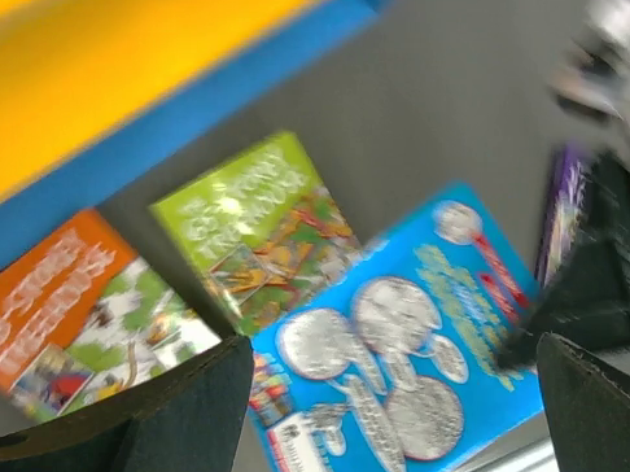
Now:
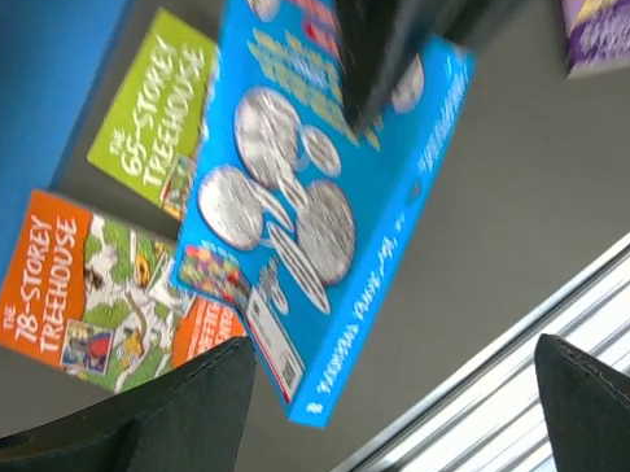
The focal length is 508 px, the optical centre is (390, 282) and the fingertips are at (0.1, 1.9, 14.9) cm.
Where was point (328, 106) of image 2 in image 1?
[474, 335]
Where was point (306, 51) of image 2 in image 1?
[475, 289]
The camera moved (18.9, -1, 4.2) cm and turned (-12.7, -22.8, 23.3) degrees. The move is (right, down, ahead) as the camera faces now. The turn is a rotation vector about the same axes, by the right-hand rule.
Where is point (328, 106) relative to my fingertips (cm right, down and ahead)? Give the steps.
In image 1: (474, 335)
Lens distortion: small
Without the rotation = (474, 335) rotated by (12.7, 22.8, -23.3) degrees = (699, 132)
Disparity in x = 699 − 328 = 371 px
Pixels from centre = 699 − 390 = 309 px
Depth = (focal length × move right − pixels from centre × move ahead) / disparity = (508 × 18.9 − 309 × 4.2) / 371 = (9601.2 − 1297.8) / 371 = 8303.4 / 371 = 22.4 cm
Right of the camera = (x − centre x) × depth / focal length = (328 − 390) × 22.4 / 508 = -2.7 cm
Down from the camera = (y − centre y) × depth / focal length = (106 − 282) × 22.4 / 508 = -7.8 cm
From the fingertips = (right, down, depth) − fingertips = (-2.7, -7.8, 22.4) − (0.1, 1.9, 14.9) = (-2.8, -9.7, 7.5) cm
Would the fingertips close on that exact spot? no
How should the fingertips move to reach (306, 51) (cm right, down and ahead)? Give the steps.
In image 1: (475, 289)
Lens distortion: small
Without the rotation = (475, 289) rotated by (12.7, 22.8, -23.3) degrees = (681, 80)
Disparity in x = 681 − 306 = 375 px
Pixels from centre = 681 − 390 = 291 px
Depth = (focal length × move right − pixels from centre × move ahead) / disparity = (508 × 18.9 − 291 × 4.2) / 375 = (9601.2 − 1222.2) / 375 = 8379 / 375 = 22.3 cm
Right of the camera = (x − centre x) × depth / focal length = (306 − 390) × 22.3 / 508 = -3.7 cm
Down from the camera = (y − centre y) × depth / focal length = (51 − 282) × 22.3 / 508 = -10.1 cm
From the fingertips = (right, down, depth) − fingertips = (-3.7, -10.1, 22.3) − (0.1, 1.9, 14.9) = (-3.8, -12.0, 7.4) cm
Would the fingertips close on that exact spot? no
